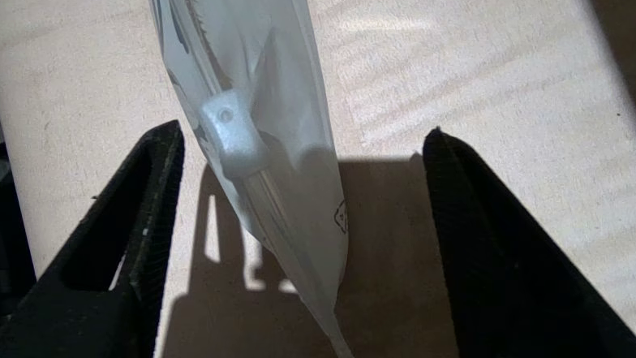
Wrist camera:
Estimate the distance between the camera and the surface at (23, 117). Roughly is fine. Spell it out.
One hundred seventy-seven millimetres.
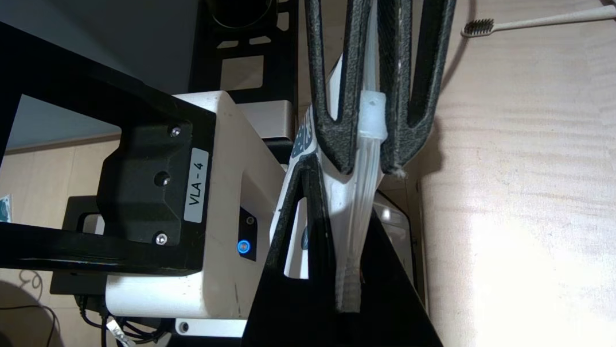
Estimate the distance between the camera and the slim white toothbrush at (541, 21). Roughly is fine. Spell it out.
Three hundred thirty-one millimetres.
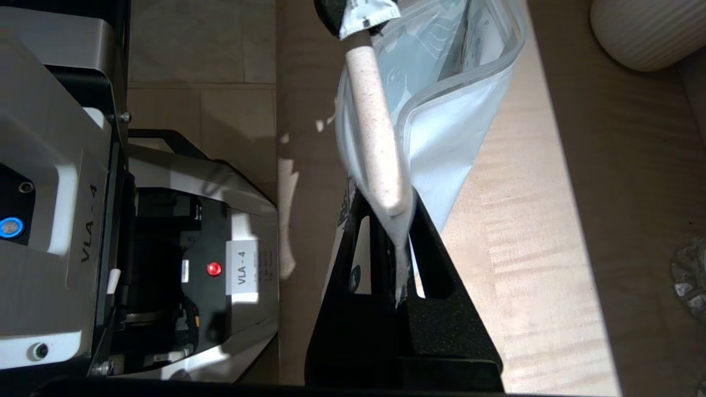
Estimate the distance between the camera and the surface at (111, 71). Roughly is fine. Spell it out.
Three hundred twelve millimetres.
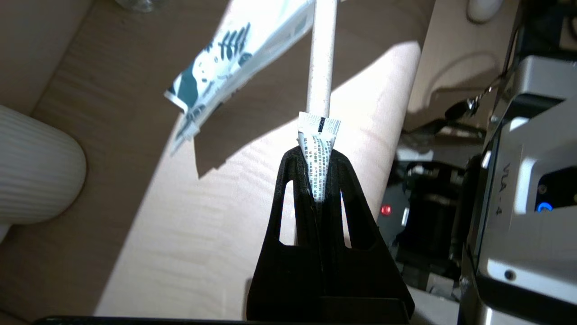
Estimate the distance between the camera and the surface at (100, 304). Roughly is fine. Spell it out.
Two hundred fifty-three millimetres.
